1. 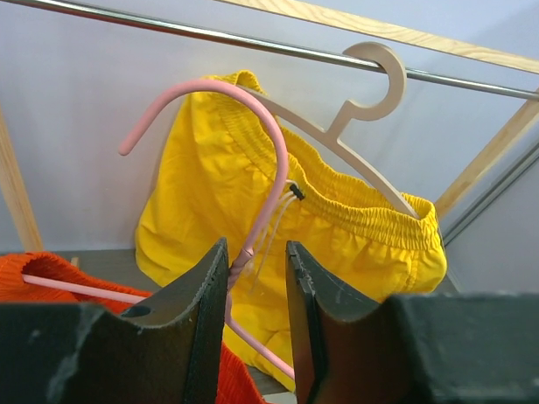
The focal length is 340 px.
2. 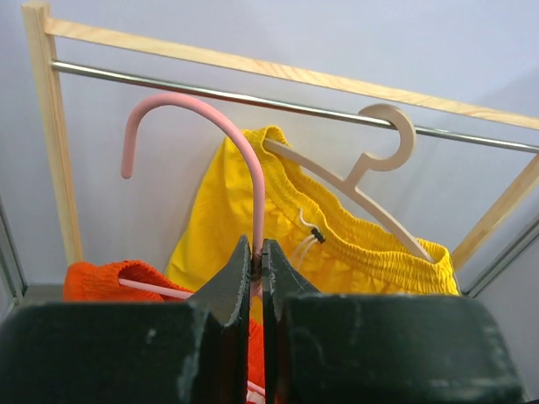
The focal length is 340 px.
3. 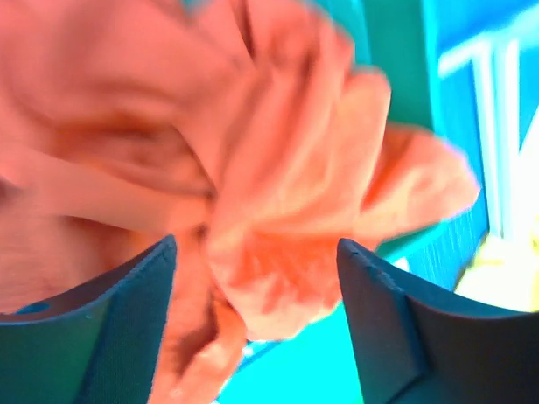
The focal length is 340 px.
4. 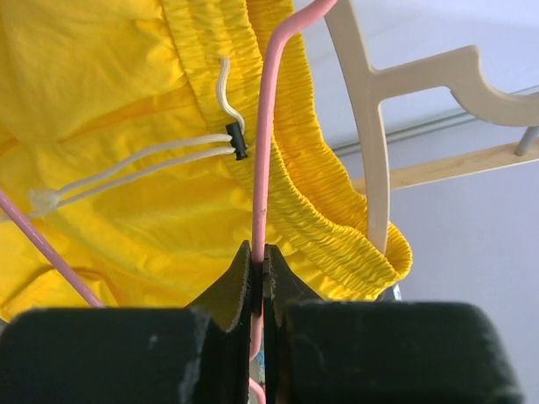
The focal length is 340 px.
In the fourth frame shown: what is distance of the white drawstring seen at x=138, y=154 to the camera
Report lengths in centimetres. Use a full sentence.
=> Relative to the camera, the white drawstring seen at x=138, y=154 sits at a depth of 23.2 cm.
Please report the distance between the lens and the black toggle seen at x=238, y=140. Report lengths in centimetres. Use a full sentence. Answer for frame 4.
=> From where the picture was taken, the black toggle seen at x=238, y=140 is about 21.5 cm away.
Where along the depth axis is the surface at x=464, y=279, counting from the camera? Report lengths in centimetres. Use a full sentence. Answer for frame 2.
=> In camera coordinates, the surface at x=464, y=279 has a depth of 102.0 cm.
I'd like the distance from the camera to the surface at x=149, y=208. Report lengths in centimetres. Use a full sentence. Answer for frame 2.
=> The picture puts the surface at x=149, y=208 at a depth of 65.9 cm.
